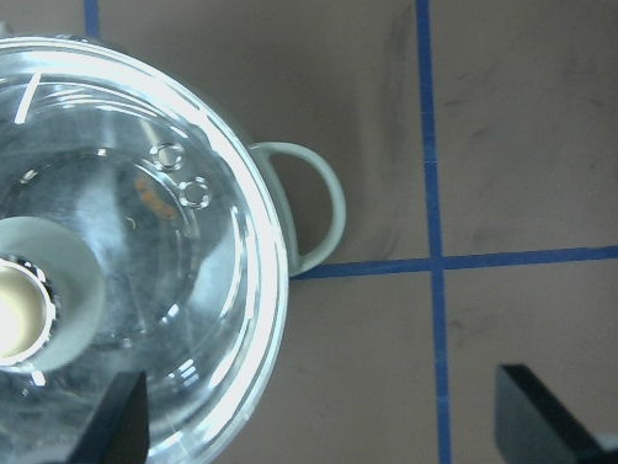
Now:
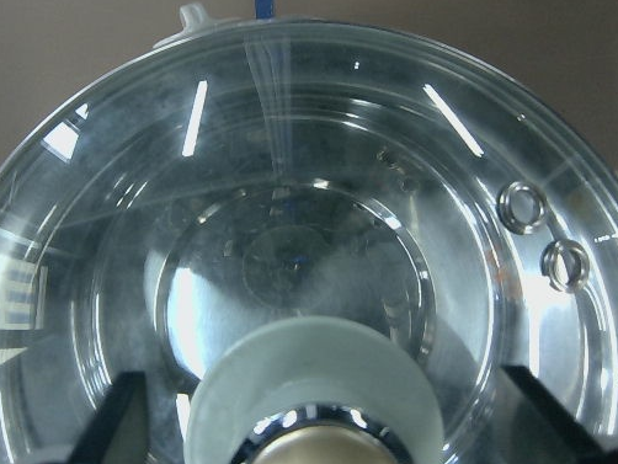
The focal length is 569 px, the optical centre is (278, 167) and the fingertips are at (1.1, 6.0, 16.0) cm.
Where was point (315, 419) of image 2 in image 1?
[12, 262]
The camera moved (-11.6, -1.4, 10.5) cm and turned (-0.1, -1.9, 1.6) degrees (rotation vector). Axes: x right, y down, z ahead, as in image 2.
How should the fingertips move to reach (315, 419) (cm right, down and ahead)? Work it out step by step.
Same point in image 1: (12, 262)
Lens distortion: small
With the camera's turn undone = (12, 262) rotated by (0.1, 1.9, -1.6) degrees = (37, 267)
Parallax in x = 37 - 315 = -278 px
Pixels from centre = 37 - 278 = -241 px
Depth = (focal length · move right - pixels from centre · move ahead) / parallax = (569 · (-11.6) - (-241) · 10.5) / (-278) = (-6600.4 - (-2530.5)) / (-278) = -4069.9 / (-278) = 14.6 cm
Right of the camera = (x - centre x) · depth / focal length = (315 - 278) · 14.6 / 569 = 0.9 cm
Down from the camera = (y - centre y) · depth / focal length = (419 - 167) · 14.6 / 569 = 6.5 cm
From the fingertips = (right, down, depth) - fingertips = (0.9, 6.5, 14.6) - (1.1, 6.0, 16.0) = (-0.2, 0.5, -1.4) cm
Between the fingers? yes
